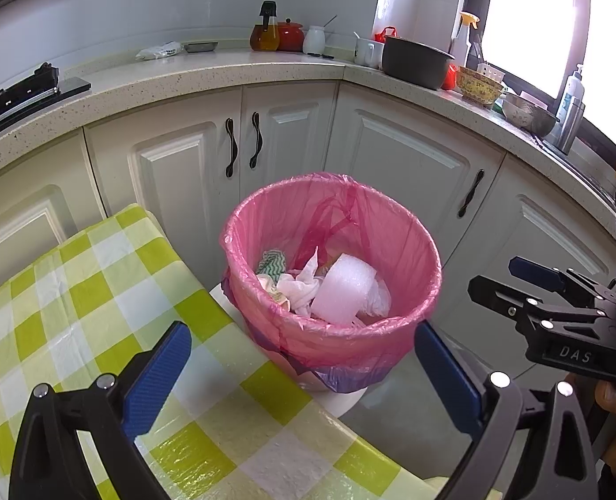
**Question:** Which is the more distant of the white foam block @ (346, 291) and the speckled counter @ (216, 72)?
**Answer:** speckled counter

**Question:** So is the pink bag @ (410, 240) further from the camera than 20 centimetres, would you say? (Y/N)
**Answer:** Y

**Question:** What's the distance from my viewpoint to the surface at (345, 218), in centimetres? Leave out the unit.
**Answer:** 39.7

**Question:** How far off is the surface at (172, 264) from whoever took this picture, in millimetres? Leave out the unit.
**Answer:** 311

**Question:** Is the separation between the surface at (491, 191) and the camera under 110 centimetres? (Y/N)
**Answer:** Y

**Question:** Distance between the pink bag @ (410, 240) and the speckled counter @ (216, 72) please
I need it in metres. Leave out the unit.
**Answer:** 0.383

